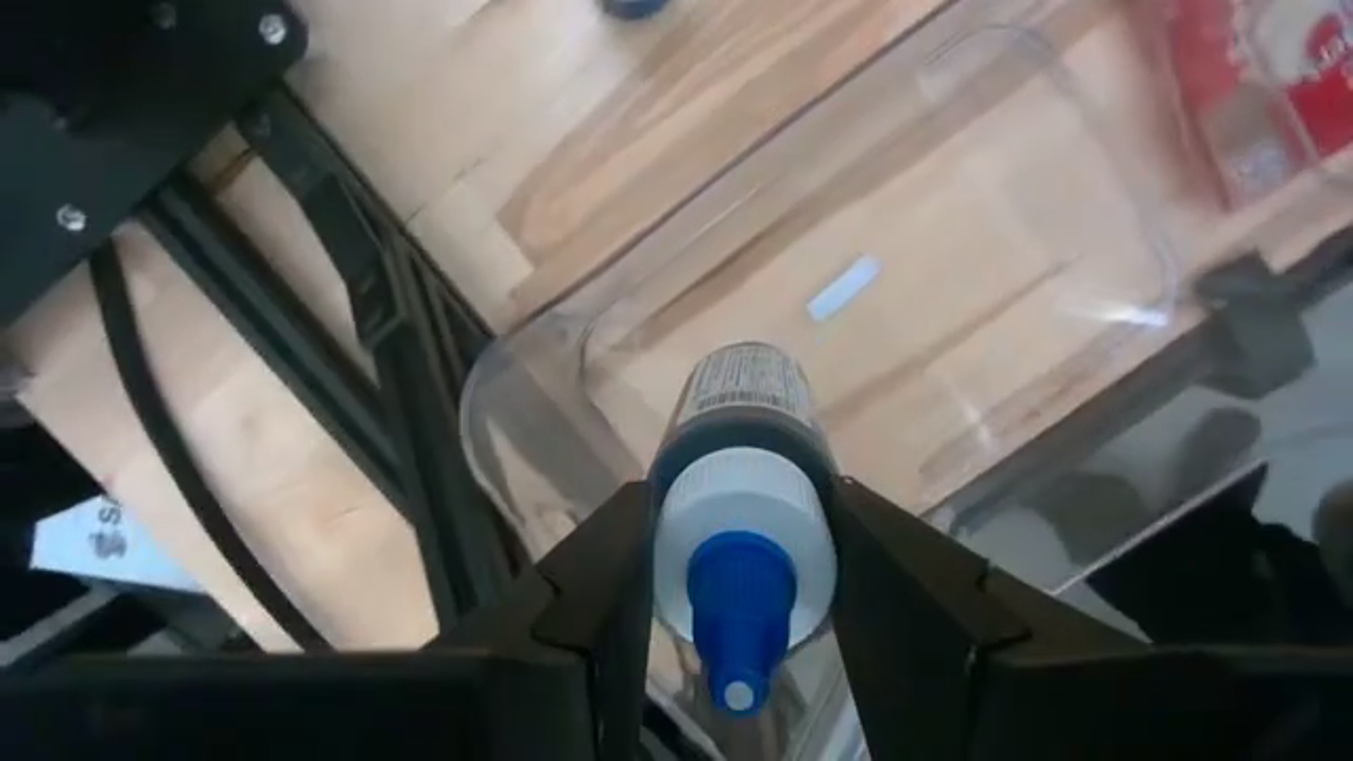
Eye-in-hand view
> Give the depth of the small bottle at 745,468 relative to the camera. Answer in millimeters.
Approximately 99 millimeters
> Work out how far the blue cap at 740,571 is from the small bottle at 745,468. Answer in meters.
Approximately 0.016 meters
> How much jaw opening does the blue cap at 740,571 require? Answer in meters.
Approximately 0.012 meters
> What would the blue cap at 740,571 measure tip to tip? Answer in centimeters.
Approximately 2.3 centimeters
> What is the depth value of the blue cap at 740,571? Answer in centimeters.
Approximately 8.8 centimeters
